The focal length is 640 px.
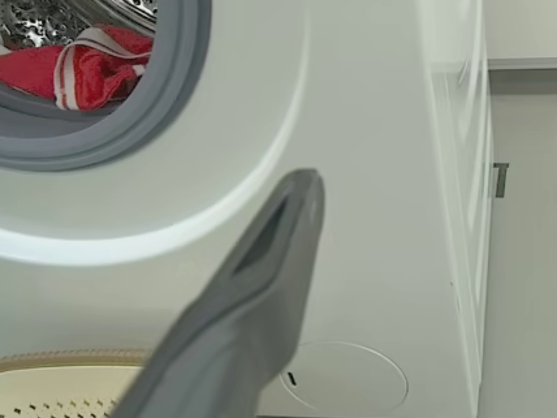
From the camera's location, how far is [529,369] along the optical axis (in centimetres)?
60.8

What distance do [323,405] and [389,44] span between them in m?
0.36

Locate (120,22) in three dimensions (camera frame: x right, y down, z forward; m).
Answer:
(-0.187, -0.227, 0.824)

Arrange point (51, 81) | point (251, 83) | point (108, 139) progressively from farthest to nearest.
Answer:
1. point (51, 81)
2. point (108, 139)
3. point (251, 83)

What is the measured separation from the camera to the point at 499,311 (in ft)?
2.22

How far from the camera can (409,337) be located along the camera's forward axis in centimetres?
50.0

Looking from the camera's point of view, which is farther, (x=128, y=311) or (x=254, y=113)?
(x=128, y=311)

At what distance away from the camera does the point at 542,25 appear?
0.90 meters

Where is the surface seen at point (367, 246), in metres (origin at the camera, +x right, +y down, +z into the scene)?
(0.062, 0.026, 0.450)

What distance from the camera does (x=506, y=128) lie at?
95.2cm

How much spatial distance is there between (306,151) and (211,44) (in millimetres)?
86

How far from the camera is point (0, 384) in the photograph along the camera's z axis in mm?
588

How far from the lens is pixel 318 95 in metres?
0.38

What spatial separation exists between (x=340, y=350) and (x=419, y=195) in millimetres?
176

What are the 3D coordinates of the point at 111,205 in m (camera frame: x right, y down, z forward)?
(-0.121, -0.004, 0.514)

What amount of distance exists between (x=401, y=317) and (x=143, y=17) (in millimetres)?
528

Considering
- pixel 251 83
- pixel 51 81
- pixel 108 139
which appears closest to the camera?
pixel 251 83

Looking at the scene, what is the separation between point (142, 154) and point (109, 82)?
8.7 centimetres

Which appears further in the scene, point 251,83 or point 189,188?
point 189,188

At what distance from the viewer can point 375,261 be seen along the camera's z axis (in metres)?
0.46

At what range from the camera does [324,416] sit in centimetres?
59.1

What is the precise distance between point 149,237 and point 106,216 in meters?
0.04
